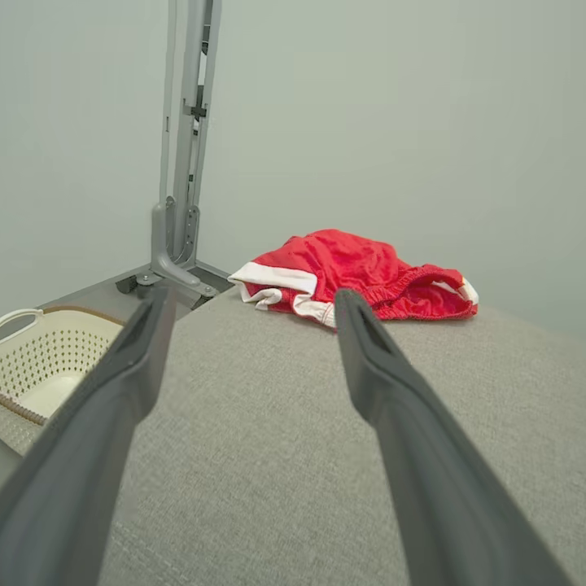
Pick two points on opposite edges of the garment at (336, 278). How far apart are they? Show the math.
Physical span ≈ 25.8 cm
Endpoints: (255, 258), (474, 314)
Span in the image = sqrt((474 - 255)^2 + (314 - 258)^2) = 226 px
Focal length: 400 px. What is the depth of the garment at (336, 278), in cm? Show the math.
Distance = focal length * physical span / span in the image = 400 * 25.8 / 226 = 45.7 cm
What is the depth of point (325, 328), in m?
0.41
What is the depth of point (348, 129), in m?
0.85
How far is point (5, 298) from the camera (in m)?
0.77
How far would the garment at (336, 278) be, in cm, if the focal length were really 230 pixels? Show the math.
Distance = focal length * physical span / span in the image = 230 * 25.8 / 226 = 26.3 cm
